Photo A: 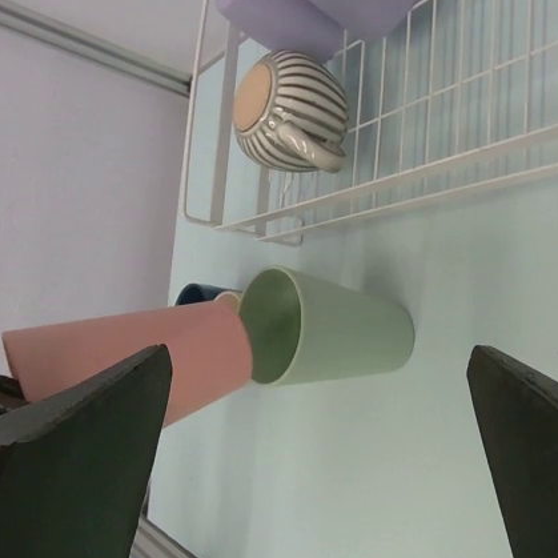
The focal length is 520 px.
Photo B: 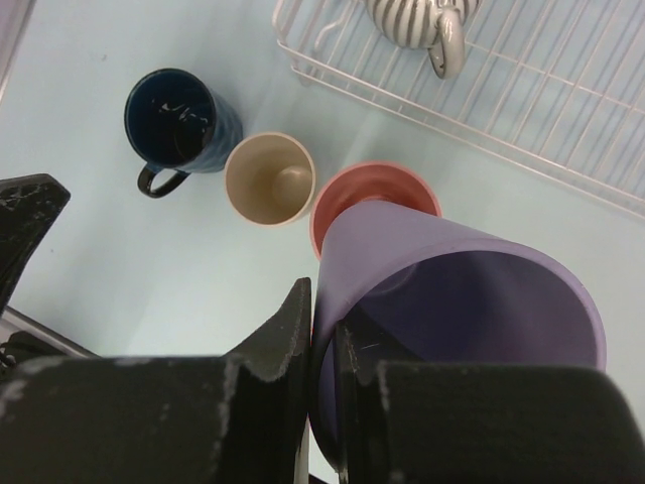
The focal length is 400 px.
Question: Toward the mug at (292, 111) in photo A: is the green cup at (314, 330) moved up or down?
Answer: up

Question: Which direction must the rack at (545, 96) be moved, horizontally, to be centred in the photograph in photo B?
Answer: left

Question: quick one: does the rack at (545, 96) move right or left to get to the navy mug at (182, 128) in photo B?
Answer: left

